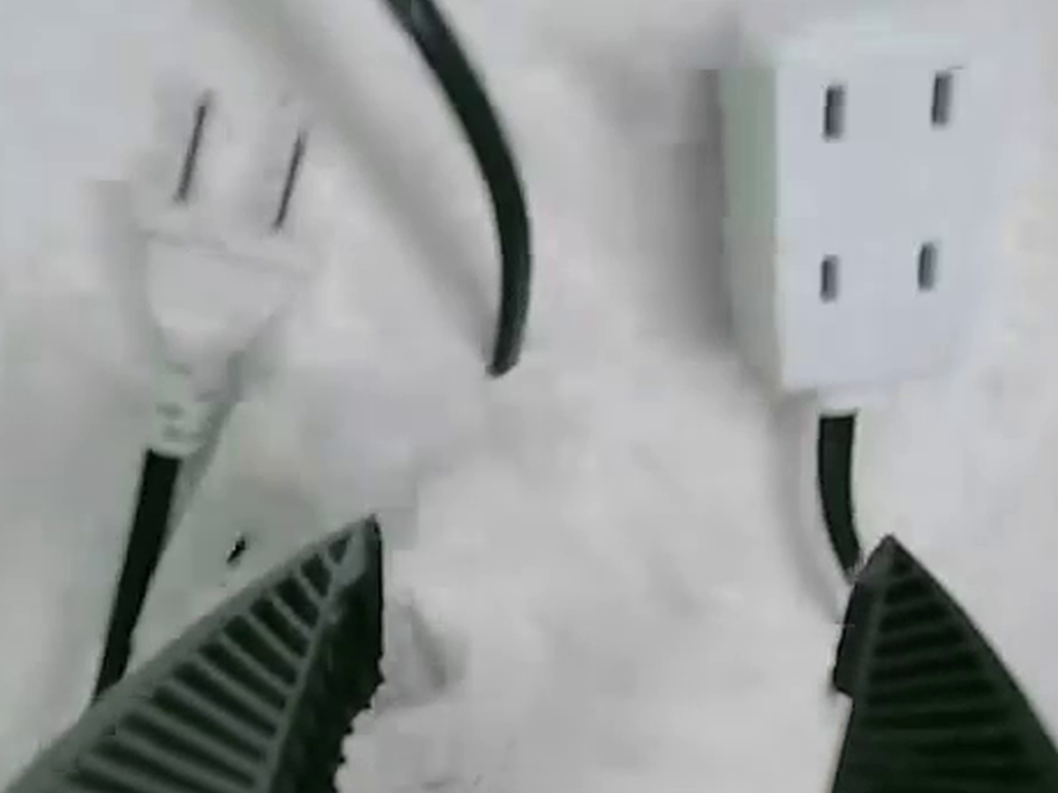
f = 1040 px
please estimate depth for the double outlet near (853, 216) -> approx. 12.6 cm
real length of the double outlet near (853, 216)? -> approx. 4.7 cm
